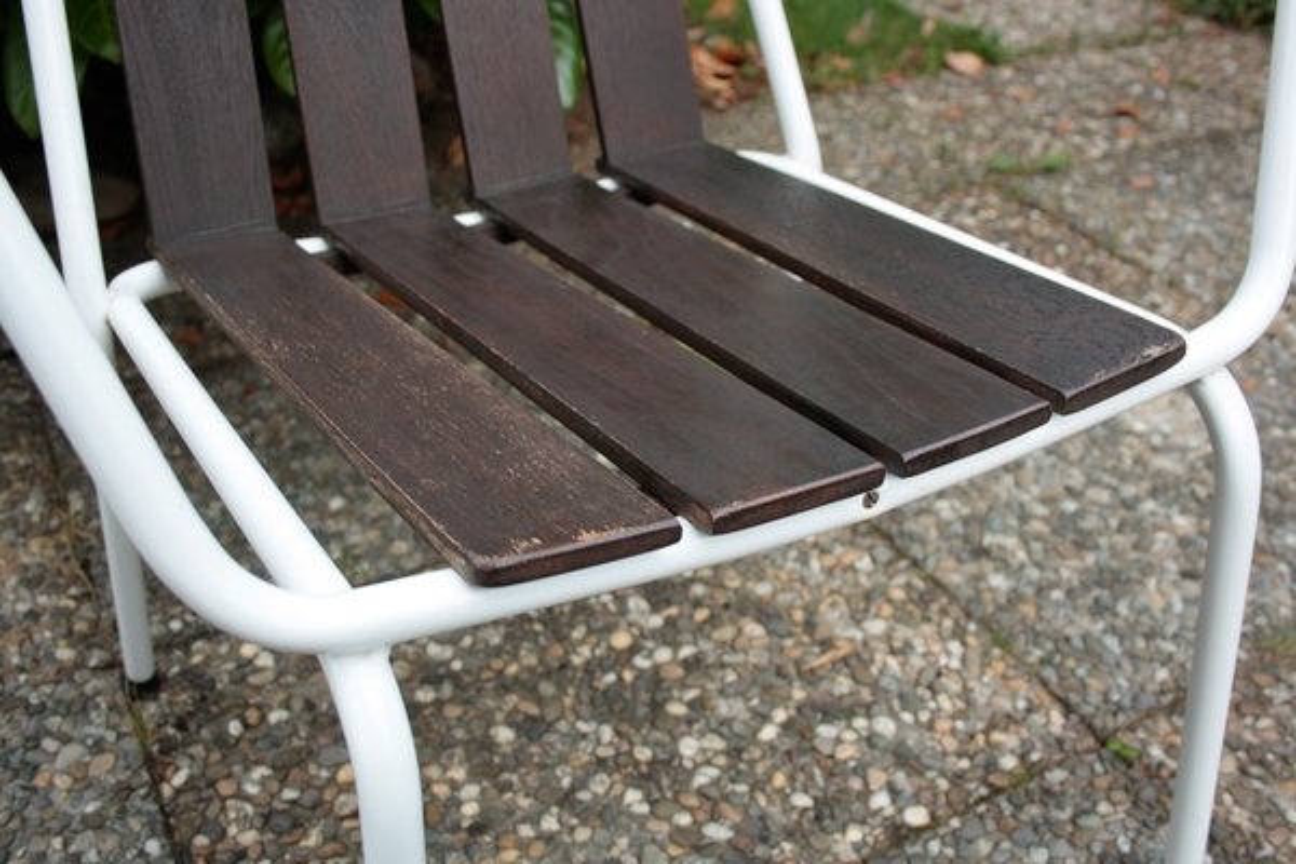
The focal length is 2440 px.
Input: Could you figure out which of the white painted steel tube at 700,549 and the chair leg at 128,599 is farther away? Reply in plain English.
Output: Depth comparison of the white painted steel tube at 700,549 and the chair leg at 128,599: the farther is the chair leg.
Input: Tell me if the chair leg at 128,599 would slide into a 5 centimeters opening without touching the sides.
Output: yes
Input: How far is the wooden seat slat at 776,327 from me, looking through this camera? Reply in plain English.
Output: The wooden seat slat at 776,327 is at a depth of 124 centimeters.
